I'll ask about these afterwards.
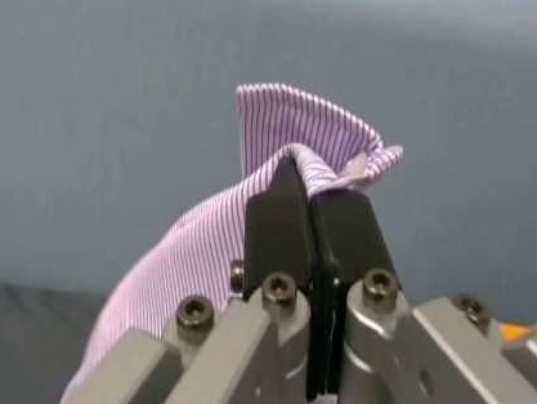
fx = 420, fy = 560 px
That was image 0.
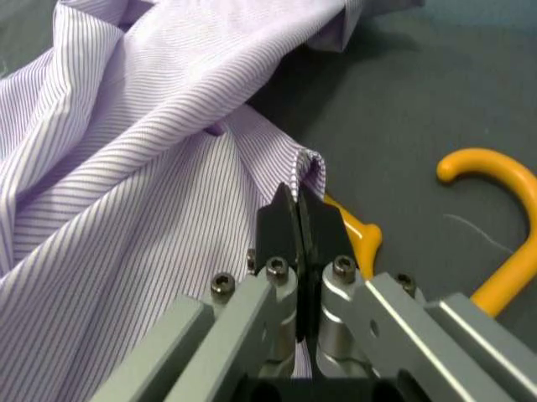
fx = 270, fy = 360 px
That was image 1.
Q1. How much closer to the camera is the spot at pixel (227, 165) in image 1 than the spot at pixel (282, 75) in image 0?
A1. 36.0 cm

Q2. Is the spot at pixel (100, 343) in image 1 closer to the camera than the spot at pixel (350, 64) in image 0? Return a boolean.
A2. True

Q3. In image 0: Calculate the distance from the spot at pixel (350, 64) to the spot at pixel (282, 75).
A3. 8.3 cm

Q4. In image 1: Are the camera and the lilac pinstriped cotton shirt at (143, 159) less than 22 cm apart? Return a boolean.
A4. True

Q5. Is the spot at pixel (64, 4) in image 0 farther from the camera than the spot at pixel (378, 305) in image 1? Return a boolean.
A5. True

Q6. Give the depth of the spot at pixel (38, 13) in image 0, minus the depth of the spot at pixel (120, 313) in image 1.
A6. 36.2 cm

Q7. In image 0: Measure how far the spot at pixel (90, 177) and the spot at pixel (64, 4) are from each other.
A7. 16.9 cm

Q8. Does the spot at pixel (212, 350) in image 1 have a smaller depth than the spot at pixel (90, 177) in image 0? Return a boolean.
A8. True

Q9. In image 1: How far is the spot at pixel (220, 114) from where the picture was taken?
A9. 15.5 cm

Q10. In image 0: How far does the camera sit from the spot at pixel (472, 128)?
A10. 53.4 cm

